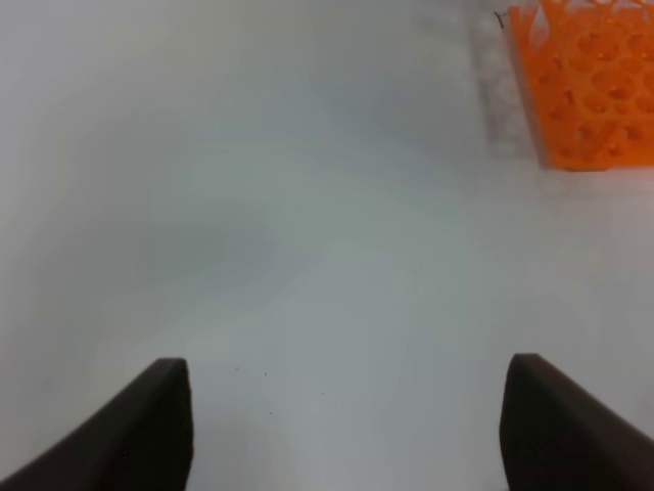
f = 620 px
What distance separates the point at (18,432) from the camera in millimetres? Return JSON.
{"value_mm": 321}
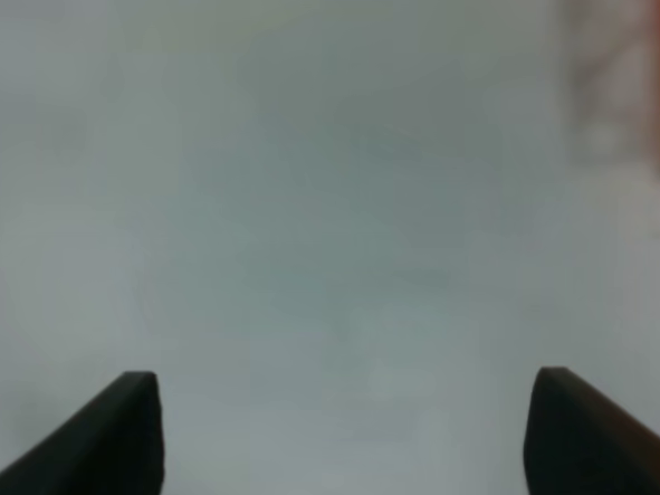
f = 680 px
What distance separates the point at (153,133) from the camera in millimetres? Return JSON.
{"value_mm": 266}
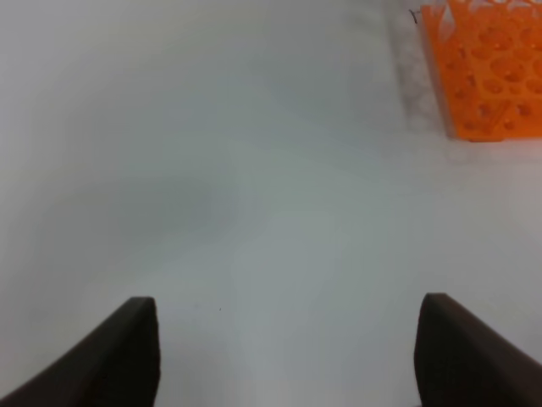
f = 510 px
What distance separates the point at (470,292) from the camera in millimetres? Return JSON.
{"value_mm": 368}
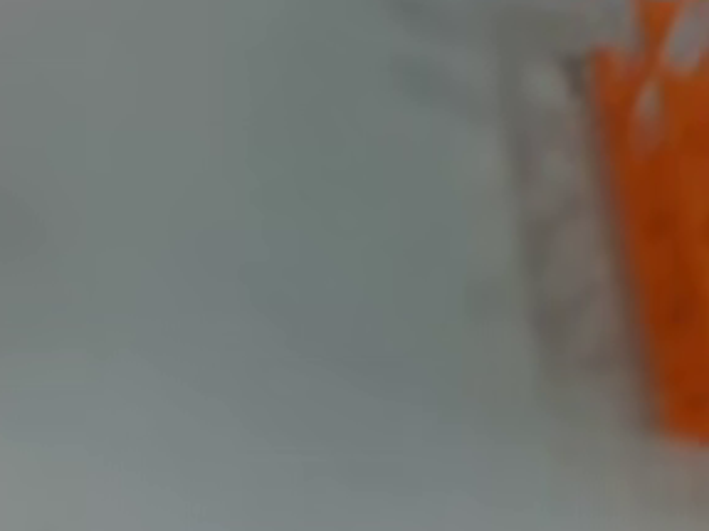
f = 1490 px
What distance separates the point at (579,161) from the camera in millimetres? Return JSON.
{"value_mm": 546}
